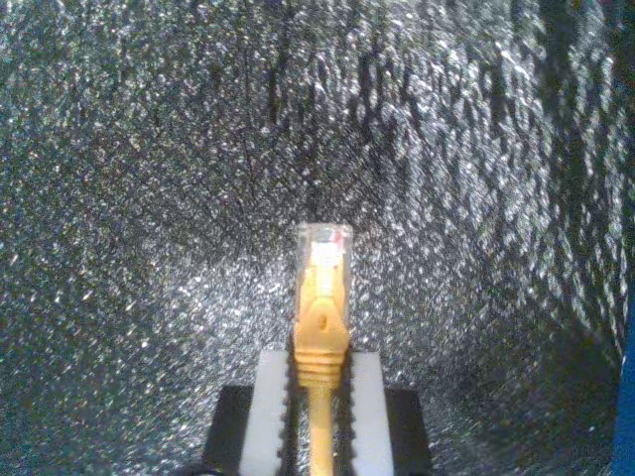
I need to know if the spot at 543,328 is closer than 0.14 m to the camera. True or false?
False.
Camera distance of the spot at 606,256?
~0.316 m.
Is the gap between the camera and the spot at 556,201 smaller than 0.23 m? True or false?
False.
What depth does the camera see the spot at 260,31 at?
~0.269 m.
Estimate the camera's range to the spot at 63,315.
~0.290 m.
Let me know the depth of the spot at 534,78.
~0.287 m.
The spot at 247,167 is how far from the camera?
~0.284 m.
